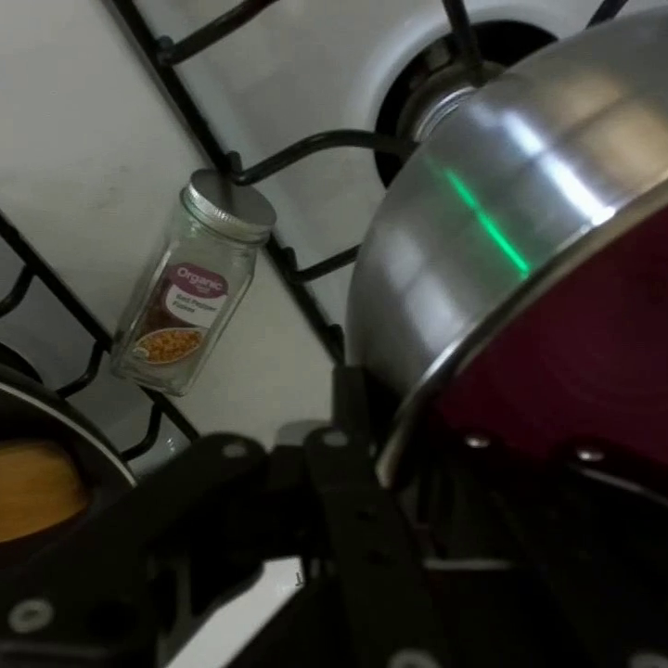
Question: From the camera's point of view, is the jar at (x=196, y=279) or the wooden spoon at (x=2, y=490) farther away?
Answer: The wooden spoon.

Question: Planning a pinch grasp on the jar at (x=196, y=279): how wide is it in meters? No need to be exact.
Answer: Around 0.04 m.

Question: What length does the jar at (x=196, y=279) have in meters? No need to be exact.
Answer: Around 0.11 m.

